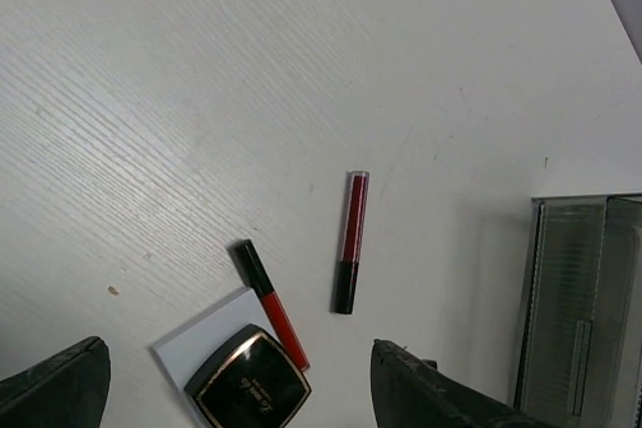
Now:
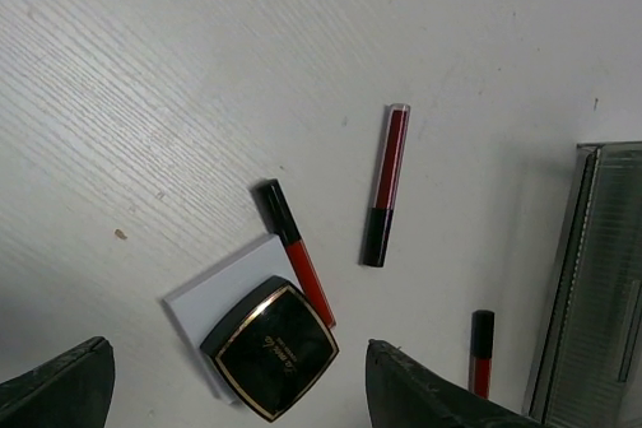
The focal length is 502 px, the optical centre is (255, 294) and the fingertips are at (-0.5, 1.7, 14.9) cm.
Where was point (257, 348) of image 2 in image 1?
[235, 389]
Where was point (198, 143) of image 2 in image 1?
[180, 211]
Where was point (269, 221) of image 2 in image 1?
[245, 276]
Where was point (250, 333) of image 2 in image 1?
[228, 375]
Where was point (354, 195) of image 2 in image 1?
[322, 251]
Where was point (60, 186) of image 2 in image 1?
[61, 251]
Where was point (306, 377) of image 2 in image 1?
[281, 416]
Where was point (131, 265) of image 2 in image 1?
[122, 317]
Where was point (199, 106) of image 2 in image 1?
[181, 180]
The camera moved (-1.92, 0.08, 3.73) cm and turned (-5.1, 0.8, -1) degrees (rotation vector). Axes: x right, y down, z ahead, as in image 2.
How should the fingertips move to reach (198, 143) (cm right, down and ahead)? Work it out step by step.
Same point in image 1: (180, 211)
Lens distortion: small
With the camera's turn undone = (180, 211) rotated by (5.1, -0.8, 1) degrees = (173, 163)
Parallax in x = 173 - 198 = -25 px
Pixels from centre = 173 - 255 = -82 px
Depth = (focal length * move right - pixels from centre * move ahead) / parallax = (502 * (-1.92) - (-82) * 3.73) / (-25) = (-963.84 - (-305.86)) / (-25) = -657.98 / (-25) = 26.3 cm
Right of the camera = (x - centre x) * depth / focal length = (198 - 255) * 26.3 / 502 = -3.0 cm
Down from the camera = (y - centre y) * depth / focal length = (143 - 294) * 26.3 / 502 = -7.9 cm
From the fingertips = (right, down, depth) - fingertips = (-3.0, -7.9, 26.3) - (-0.5, 1.7, 14.9) = (-2.5, -9.6, 11.4) cm
Between the fingers? no
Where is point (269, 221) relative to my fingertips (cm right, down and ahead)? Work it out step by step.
Same point in image 1: (245, 276)
Lens distortion: small
With the camera's turn undone = (245, 276) rotated by (5.1, -0.8, 1) degrees = (239, 231)
Parallax in x = 239 - 269 = -30 px
Pixels from centre = 239 - 255 = -16 px
Depth = (focal length * move right - pixels from centre * move ahead) / parallax = (502 * (-1.92) - (-16) * 3.73) / (-30) = (-963.84 - (-59.68)) / (-30) = -904.16 / (-30) = 30.1 cm
Right of the camera = (x - centre x) * depth / focal length = (269 - 255) * 30.1 / 502 = 0.8 cm
Down from the camera = (y - centre y) * depth / focal length = (221 - 294) * 30.1 / 502 = -4.4 cm
From the fingertips = (right, down, depth) - fingertips = (0.8, -4.4, 30.1) - (-0.5, 1.7, 14.9) = (1.3, -6.1, 15.2) cm
Between the fingers? no
